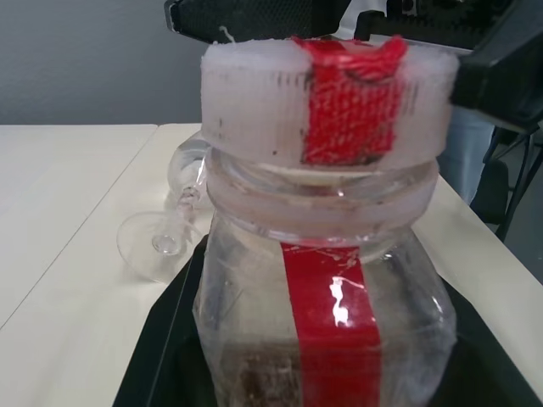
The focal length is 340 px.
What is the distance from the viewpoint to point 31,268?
0.280 m

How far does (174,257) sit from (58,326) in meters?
0.095

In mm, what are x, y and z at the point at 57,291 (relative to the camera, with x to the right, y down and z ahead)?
(-168, 68, 258)

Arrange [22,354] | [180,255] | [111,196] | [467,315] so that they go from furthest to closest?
1. [111,196]
2. [180,255]
3. [22,354]
4. [467,315]

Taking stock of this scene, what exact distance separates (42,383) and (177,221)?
6.23 inches

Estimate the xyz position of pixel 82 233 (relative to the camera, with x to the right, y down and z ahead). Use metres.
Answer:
(-0.182, 0.028, 0.318)

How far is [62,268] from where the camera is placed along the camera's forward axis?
27.9 cm

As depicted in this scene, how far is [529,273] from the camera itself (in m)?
0.280

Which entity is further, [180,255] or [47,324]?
[180,255]

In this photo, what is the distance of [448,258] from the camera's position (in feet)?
0.968

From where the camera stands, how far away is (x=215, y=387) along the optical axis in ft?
0.199

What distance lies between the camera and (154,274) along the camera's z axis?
27.2cm

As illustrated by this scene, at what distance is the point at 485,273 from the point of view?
28.0 cm

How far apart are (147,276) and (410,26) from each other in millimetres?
247

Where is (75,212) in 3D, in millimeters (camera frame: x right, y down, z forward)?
(-208, 8, 350)

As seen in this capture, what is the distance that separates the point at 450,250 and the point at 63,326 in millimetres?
319

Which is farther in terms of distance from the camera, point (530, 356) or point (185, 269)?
point (530, 356)

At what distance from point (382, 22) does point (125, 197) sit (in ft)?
1.110

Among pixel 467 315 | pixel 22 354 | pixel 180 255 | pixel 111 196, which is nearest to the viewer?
pixel 467 315

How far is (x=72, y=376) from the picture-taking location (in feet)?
0.663

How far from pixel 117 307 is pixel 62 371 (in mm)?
52

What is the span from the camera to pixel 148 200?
14.45 inches

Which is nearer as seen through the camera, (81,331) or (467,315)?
(467,315)
